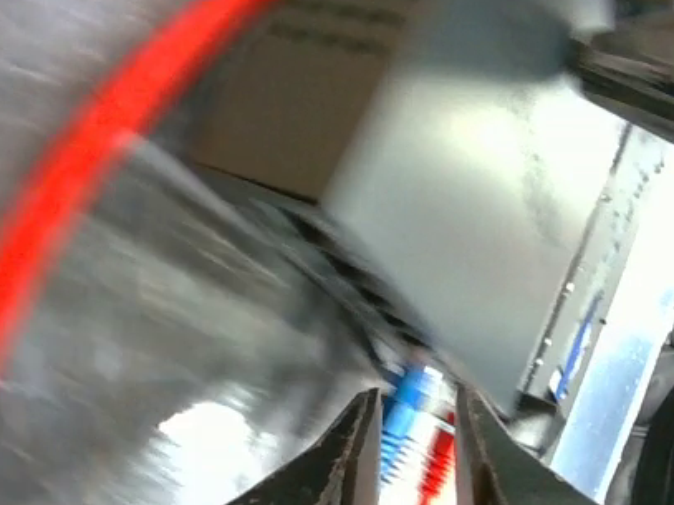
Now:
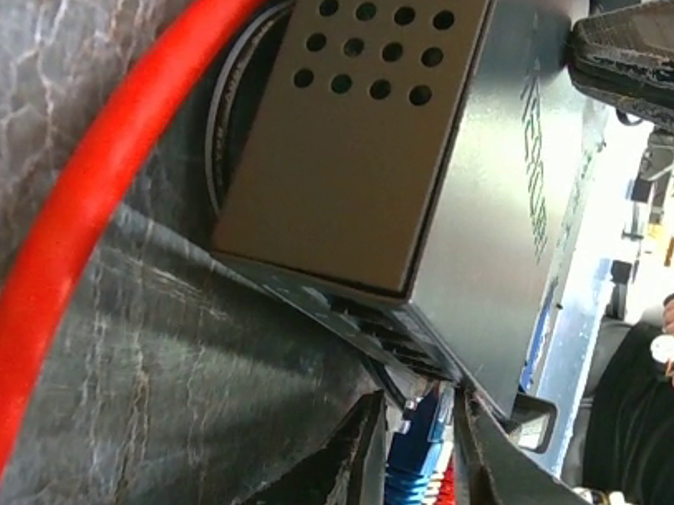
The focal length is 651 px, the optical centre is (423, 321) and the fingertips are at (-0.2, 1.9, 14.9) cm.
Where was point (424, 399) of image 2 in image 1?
[411, 370]
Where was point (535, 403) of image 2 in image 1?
[537, 402]
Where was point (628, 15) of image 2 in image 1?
[636, 28]
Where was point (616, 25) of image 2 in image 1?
[621, 36]
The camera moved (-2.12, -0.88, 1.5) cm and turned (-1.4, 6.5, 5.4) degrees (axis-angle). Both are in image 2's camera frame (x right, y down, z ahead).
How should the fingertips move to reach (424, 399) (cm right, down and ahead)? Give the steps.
Same point in image 1: (411, 370)
Lens distortion: small
With the camera's turn undone = (411, 370) rotated by (1.4, -6.5, -5.4) degrees = (341, 359)
Parallax in x = 341 − 424 = -83 px
Pixels from centre = 341 − 423 = -82 px
Depth = (focal length × move right − pixels from centre × move ahead) / parallax = (651 × (-2.12) − (-82) × 1.5) / (-83) = (-1380.12 − (-123)) / (-83) = -1257.12 / (-83) = 15.1 cm
Right of the camera = (x − centre x) × depth / focal length = (424 − 423) × 15.1 / 651 = 0.0 cm
Down from the camera = (y − centre y) × depth / focal length = (399 − 321) × 15.1 / 651 = 1.8 cm
From the fingertips = (right, down, depth) − fingertips = (0.0, 1.8, 15.1) − (-0.2, 1.9, 14.9) = (0.2, -0.1, 0.2) cm
If I closed now, would that point be between the fingertips? yes
